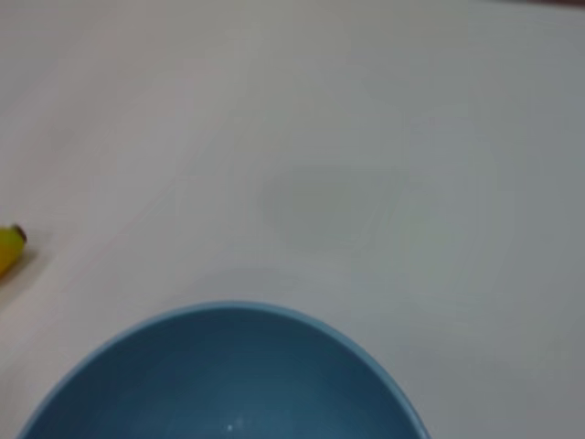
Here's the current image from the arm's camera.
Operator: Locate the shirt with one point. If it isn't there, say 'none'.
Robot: none
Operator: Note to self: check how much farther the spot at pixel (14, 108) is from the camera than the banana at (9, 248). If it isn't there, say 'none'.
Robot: The spot at pixel (14, 108) is 4.9 inches farther back.
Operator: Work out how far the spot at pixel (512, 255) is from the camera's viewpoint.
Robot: The spot at pixel (512, 255) sits about 11.4 inches away.
